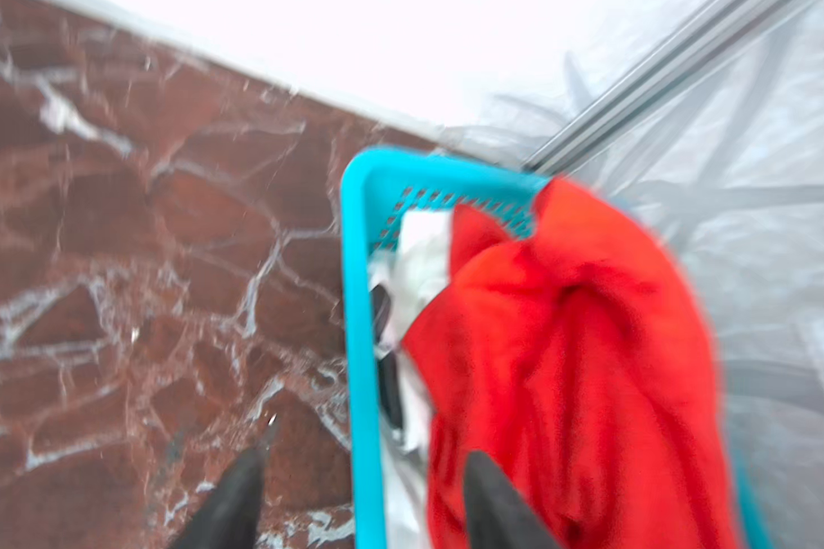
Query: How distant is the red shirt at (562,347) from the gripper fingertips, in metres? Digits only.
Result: 0.126
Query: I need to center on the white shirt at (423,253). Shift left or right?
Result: right
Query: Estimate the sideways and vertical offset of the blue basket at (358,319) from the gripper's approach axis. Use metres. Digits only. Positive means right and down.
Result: [0.001, 0.026]
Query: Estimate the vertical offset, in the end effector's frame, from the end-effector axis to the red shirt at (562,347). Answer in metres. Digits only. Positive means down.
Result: 0.031
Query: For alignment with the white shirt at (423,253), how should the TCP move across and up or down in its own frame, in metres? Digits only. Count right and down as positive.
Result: [0.045, 0.029]
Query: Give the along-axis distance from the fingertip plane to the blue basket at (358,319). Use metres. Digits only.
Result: 0.091
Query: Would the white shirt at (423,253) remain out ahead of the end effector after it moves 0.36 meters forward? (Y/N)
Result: N.
